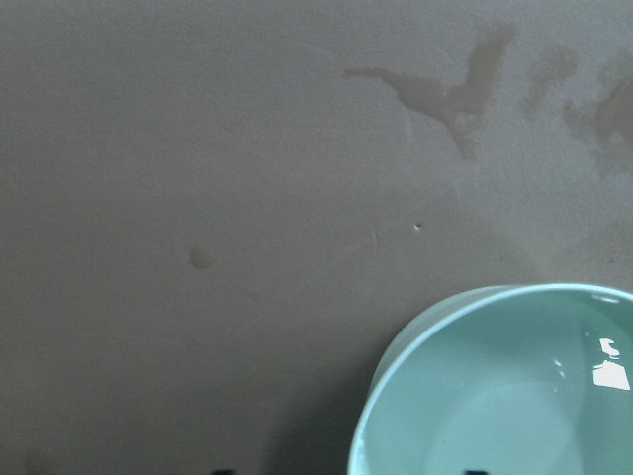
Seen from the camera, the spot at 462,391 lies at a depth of 17.1 centimeters.
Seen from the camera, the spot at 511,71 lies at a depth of 16.5 centimeters.
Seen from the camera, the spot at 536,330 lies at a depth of 16.8 centimeters.
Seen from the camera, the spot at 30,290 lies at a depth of 17.3 centimeters.
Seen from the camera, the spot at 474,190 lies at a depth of 17.0 centimeters.
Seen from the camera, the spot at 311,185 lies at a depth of 16.9 centimeters.
